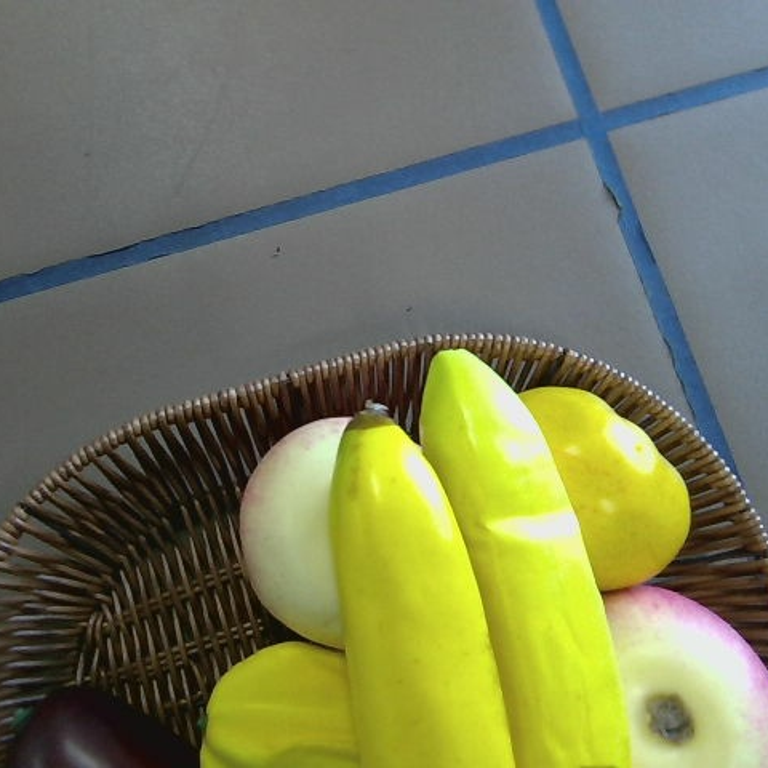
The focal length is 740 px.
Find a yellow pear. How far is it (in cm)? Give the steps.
Position in the image: (600, 482)
Edges: (582, 390), (658, 574)
Size in pixels = sqrt((658 - 582)^2 + (574 - 390)^2) = 199 px
Physical size ≈ 6.7 cm
Depth = focal length * physical size / size in pixels = 740 * 6.7 / 199 = 24.9 cm
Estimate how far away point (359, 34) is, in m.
0.35
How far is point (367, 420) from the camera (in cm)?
22.3
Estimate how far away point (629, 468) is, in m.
0.24
